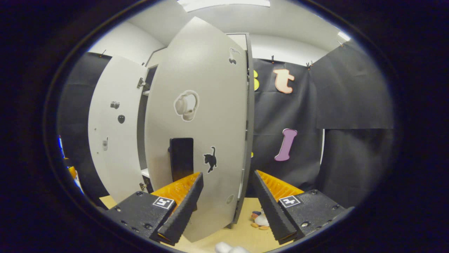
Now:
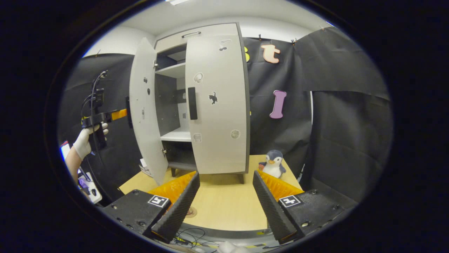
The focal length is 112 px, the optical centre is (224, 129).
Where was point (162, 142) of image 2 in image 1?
[142, 176]
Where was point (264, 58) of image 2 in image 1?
[276, 87]
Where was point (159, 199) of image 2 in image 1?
on the gripper
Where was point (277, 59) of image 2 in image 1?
[290, 89]
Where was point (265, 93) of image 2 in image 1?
[272, 131]
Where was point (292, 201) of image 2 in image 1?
on the gripper
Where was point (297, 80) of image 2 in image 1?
[310, 115]
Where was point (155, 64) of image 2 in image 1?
[143, 82]
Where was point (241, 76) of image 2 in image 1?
[243, 116]
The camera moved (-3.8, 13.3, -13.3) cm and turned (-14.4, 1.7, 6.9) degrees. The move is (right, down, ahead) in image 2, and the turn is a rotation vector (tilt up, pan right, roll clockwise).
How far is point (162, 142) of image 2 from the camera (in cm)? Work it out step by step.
Match in image 1: (142, 176)
Lens distortion: too large to triangulate
Estimated depth: about 58.3 cm
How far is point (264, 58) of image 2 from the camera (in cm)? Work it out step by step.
Match in image 1: (276, 87)
Lens distortion: too large to triangulate
Estimated depth: about 81.4 cm
